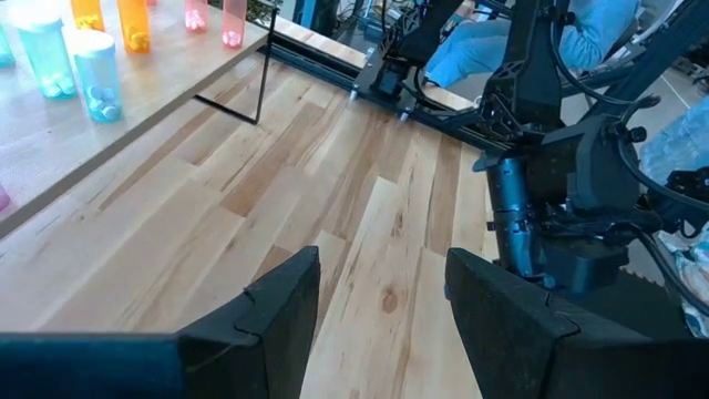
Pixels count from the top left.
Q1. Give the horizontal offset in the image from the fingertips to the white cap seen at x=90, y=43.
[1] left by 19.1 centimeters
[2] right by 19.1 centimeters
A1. 1

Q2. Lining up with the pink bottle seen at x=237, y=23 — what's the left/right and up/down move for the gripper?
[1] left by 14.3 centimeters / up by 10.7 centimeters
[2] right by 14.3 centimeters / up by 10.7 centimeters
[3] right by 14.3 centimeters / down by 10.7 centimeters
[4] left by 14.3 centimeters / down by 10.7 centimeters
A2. 1

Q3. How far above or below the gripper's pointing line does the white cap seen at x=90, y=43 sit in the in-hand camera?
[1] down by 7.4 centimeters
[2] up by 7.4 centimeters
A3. 2

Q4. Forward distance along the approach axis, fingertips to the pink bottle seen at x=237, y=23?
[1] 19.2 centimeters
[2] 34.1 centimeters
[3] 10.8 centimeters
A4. 2

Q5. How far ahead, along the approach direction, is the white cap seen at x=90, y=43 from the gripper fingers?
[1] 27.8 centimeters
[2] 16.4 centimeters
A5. 2

